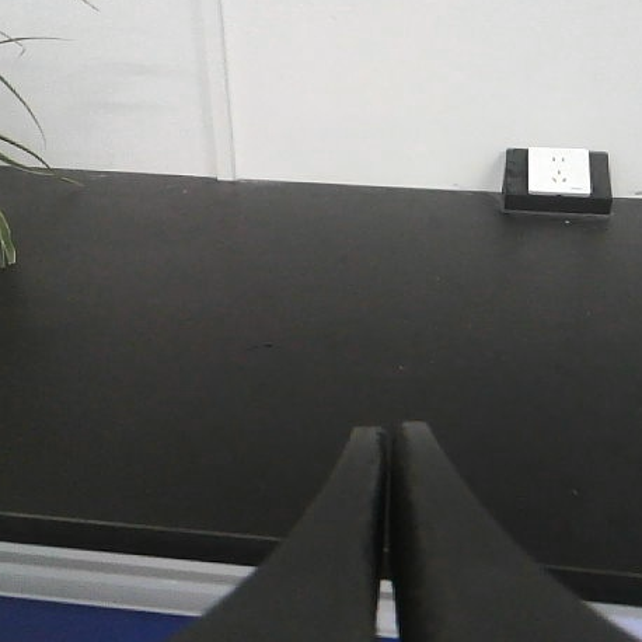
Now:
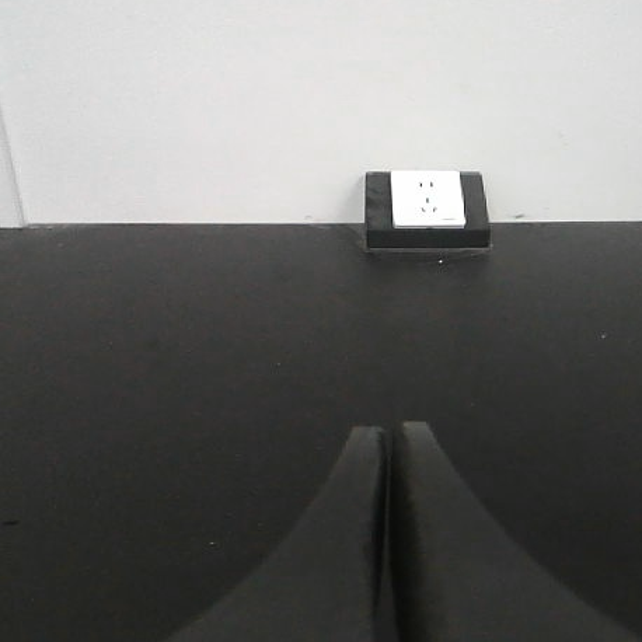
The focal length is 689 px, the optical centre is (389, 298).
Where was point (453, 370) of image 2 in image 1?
[572, 293]
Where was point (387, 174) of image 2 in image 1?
[525, 150]
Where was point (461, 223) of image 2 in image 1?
[587, 192]
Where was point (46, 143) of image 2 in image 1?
[258, 114]
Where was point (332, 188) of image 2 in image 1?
[478, 160]
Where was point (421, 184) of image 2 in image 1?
[554, 159]
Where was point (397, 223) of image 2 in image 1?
[531, 190]
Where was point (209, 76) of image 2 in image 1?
[388, 64]
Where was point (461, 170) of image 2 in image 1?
[590, 149]
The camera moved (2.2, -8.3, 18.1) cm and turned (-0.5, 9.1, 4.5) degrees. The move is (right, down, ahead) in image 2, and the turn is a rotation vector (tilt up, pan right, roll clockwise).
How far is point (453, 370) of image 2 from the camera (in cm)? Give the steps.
Same point in image 1: (572, 293)
Lens distortion: small
With the camera's turn undone = (572, 293) rotated by (0.5, -9.1, -4.5) degrees = (458, 277)
Disparity in y = 277 - 370 = -93 px
Pixels from centre = 277 - 298 = -21 px
Depth = (focal length * move down - pixels from centre * move ahead) / disparity = (689 * (-8.3) - (-21) * 18.1) / (-93) = (-5718.7 - (-380.1)) / (-93) = -5338.6 / (-93) = 57.4 cm
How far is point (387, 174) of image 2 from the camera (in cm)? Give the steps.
Same point in image 1: (525, 150)
Lens distortion: small
With the camera's turn undone = (525, 150) rotated by (0.5, -9.1, -4.5) degrees = (402, 140)
Disparity in y = 140 - 174 = -34 px
Pixels from centre = 140 - 298 = -158 px
Depth = (focal length * move down - pixels from centre * move ahead) / disparity = (689 * (-8.3) - (-158) * 18.1) / (-34) = (-5718.7 - (-2859.8)) / (-34) = -2858.9 / (-34) = 84.1 cm
